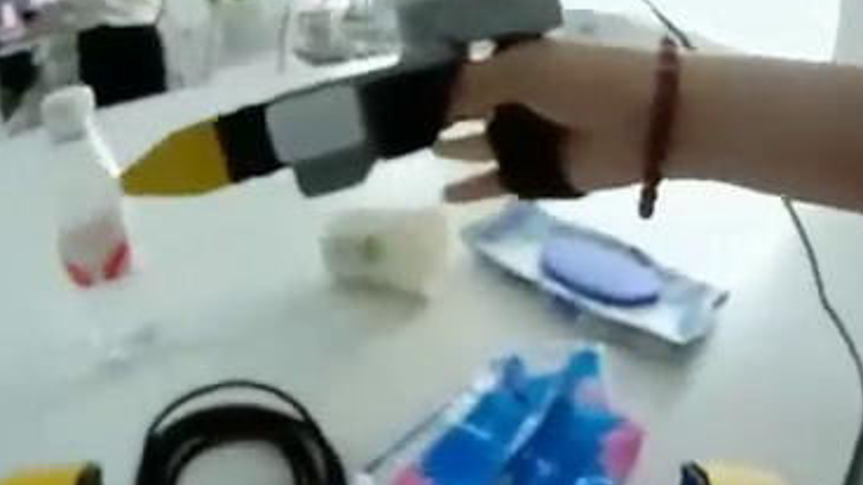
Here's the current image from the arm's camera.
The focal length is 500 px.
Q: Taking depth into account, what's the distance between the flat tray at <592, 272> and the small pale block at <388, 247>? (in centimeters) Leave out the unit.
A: 16.8
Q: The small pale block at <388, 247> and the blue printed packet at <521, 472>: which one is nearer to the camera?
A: blue printed packet
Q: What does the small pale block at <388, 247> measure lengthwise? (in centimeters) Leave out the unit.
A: 8.8
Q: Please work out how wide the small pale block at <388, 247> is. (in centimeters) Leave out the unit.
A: 5.7
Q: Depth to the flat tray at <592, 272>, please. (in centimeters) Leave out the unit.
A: 37.0
